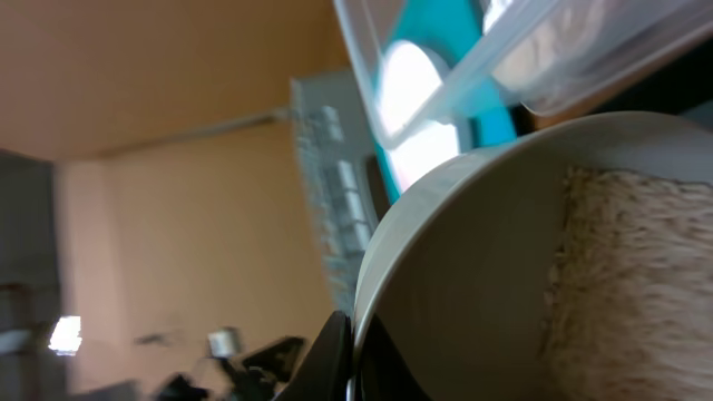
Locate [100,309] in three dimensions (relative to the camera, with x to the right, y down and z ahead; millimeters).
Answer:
(-718, 313, 1018)

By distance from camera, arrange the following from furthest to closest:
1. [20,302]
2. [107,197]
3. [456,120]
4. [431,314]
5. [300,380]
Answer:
[20,302]
[107,197]
[456,120]
[431,314]
[300,380]

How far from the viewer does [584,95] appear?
18.8cm

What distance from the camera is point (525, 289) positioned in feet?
0.51

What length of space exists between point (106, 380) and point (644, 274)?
1.27 metres

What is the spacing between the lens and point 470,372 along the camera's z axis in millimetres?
152

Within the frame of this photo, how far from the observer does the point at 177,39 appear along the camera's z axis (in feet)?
2.05

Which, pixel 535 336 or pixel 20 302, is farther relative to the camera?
pixel 20 302

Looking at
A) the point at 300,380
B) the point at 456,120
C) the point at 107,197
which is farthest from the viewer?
the point at 107,197

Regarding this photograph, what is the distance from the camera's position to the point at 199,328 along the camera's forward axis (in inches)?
41.27

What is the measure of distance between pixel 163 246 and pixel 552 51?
44.14 inches

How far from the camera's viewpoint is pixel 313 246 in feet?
3.66

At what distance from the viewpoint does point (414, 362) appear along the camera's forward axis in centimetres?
14.1

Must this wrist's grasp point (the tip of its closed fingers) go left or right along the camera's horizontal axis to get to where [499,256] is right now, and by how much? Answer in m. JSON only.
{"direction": "right", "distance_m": 0.061}

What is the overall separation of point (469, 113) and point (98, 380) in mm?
1217

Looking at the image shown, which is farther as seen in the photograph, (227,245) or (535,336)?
(227,245)

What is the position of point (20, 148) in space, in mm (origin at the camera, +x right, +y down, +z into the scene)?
(-778, -118, 837)

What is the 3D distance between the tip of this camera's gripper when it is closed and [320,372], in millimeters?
33

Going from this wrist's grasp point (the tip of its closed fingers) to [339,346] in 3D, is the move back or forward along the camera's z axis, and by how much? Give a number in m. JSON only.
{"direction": "back", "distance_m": 0.022}

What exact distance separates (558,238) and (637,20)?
9.6cm

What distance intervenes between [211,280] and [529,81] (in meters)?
1.07

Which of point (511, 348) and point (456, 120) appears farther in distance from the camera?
point (456, 120)

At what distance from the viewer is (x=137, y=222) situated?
1.04 m

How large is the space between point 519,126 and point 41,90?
81.5 centimetres

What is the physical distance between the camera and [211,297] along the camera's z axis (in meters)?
1.06

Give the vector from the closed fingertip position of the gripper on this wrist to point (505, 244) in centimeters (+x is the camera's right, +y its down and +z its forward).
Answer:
(6.3, -1.6, 5.4)

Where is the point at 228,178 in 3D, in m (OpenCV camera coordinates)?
(-0.374, -0.061, 1.087)
